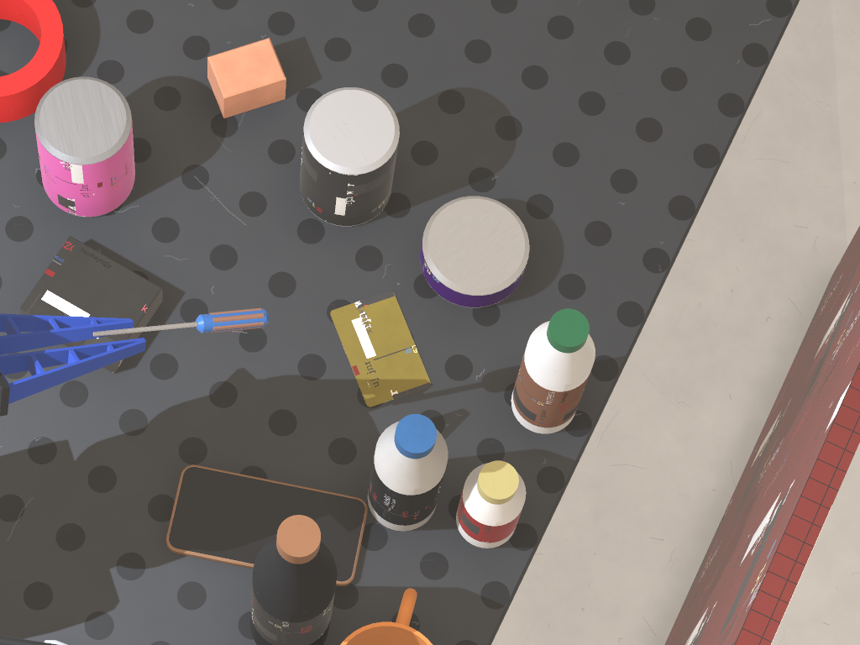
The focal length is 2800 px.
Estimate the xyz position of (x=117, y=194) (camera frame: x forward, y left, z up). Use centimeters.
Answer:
(220.3, 24.6, 10.1)

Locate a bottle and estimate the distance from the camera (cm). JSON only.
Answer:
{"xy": [407, 473], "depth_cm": 204.0}

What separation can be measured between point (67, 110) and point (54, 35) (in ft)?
0.375

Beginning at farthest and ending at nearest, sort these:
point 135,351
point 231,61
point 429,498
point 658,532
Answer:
point 658,532, point 231,61, point 429,498, point 135,351

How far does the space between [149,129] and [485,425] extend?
365 millimetres

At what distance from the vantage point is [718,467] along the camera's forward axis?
2887 mm

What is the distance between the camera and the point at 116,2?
2.295 m

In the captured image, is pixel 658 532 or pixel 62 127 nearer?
pixel 62 127

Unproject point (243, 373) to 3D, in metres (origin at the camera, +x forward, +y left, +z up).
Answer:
(2.188, 0.146, -0.040)

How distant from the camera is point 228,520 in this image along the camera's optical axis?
84.08 inches

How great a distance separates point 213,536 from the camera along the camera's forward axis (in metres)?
2.130

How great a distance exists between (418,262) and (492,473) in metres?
0.235

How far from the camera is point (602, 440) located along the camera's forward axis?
2888mm

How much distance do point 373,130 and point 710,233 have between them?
901 millimetres

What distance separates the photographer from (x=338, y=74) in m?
2.287

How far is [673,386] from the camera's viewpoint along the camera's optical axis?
291.5 centimetres

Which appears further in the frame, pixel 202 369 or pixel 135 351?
pixel 202 369

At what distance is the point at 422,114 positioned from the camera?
7.478 feet
